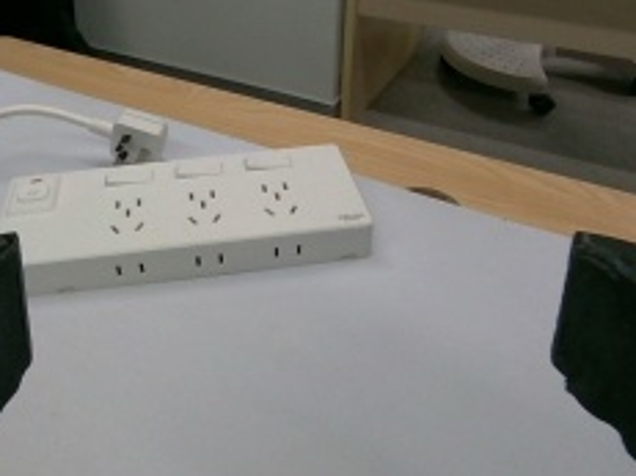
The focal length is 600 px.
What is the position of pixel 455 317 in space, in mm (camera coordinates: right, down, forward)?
(69, 40, 318)

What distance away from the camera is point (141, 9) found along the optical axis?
1715mm

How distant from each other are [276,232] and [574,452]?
0.17 metres

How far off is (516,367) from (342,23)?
4.402ft

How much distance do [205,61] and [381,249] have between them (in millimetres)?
1524

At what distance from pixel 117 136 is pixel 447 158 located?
24.8 centimetres

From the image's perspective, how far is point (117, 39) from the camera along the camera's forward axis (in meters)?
1.82

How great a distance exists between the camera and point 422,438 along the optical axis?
264 millimetres

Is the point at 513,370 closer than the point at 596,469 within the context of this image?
No

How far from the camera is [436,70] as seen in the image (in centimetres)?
197.8

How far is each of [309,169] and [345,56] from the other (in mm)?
1246

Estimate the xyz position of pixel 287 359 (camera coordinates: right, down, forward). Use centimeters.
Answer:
(-1.6, 5.8, 29.3)

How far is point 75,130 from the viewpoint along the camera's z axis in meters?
0.45

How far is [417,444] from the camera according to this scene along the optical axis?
0.858 ft

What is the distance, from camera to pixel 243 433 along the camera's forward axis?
260mm

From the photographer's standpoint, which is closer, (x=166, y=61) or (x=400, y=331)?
(x=400, y=331)

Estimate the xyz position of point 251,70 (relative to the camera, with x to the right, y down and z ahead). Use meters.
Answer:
(-0.191, -0.481, 1.688)

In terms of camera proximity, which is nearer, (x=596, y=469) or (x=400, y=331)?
(x=596, y=469)

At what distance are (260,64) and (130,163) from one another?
1.33 m

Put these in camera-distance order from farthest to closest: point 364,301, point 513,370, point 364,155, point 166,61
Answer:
point 166,61
point 364,155
point 364,301
point 513,370

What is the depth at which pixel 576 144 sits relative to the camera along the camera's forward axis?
64.73 inches

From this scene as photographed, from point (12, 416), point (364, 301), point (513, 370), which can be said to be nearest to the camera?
point (12, 416)

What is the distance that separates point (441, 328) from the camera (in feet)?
1.02
